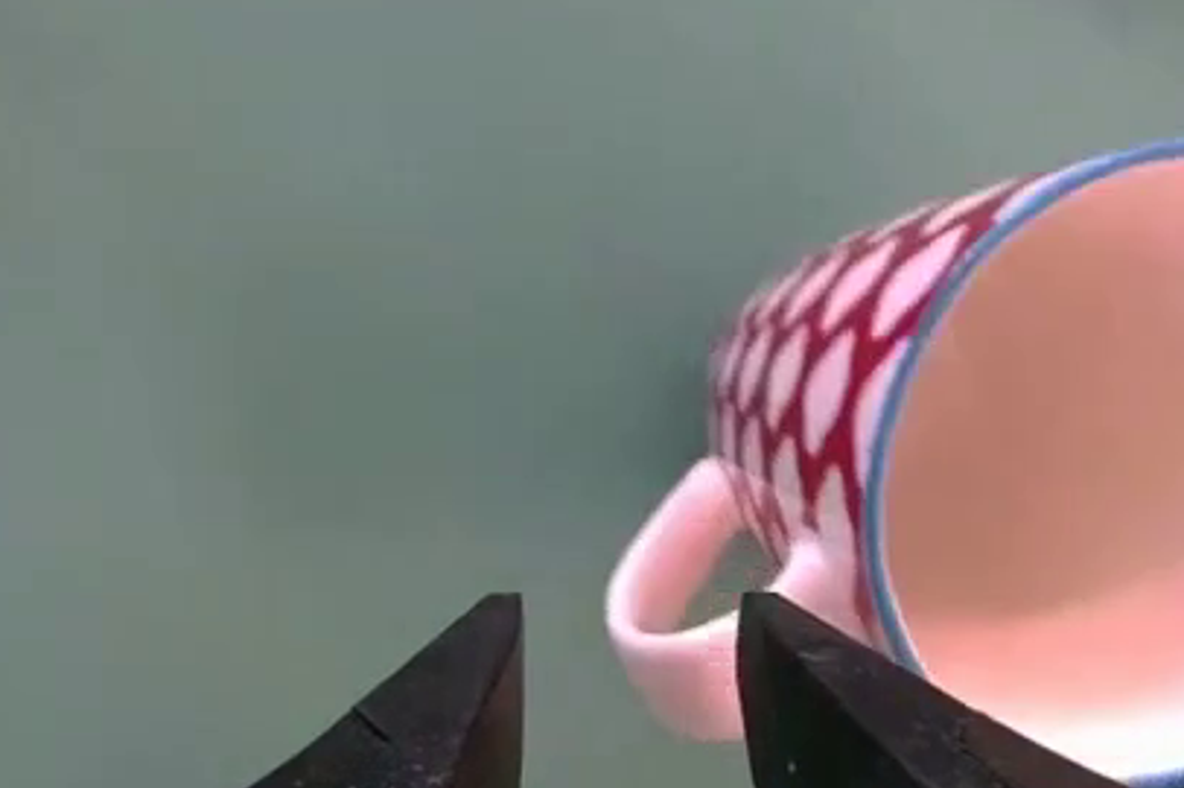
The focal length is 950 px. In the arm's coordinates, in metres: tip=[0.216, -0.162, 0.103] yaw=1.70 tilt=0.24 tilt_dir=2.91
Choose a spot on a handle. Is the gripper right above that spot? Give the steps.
Handle: at (680, 661)
Going straight down, the gripper lands at: (568, 501)
Gap right in the picture: about 0.009 m
Gap up in the picture: about -0.011 m
Picture right, in the arm's axes = (cos(yaw), sin(yaw)) = (cos(1.70), sin(1.70)) = (-0.129, 0.992)
Picture up, in the arm's axes = (-sin(yaw), cos(yaw)) = (-0.992, -0.129)
Move = gap right * picture right + gap up * picture up = 0.009 * (-0.129, 0.992) + (-0.011) * (-0.992, -0.129) = (0.010, 0.010) m
Goal = tip + move = (0.216, -0.162) + (0.010, 0.010) = (0.226, -0.152) m
Distance to move = sqrt(0.010^2 + 0.010^2) = 0.014 m
Lined up (within 0.02 m)? 0.014 < 0.02, so yes
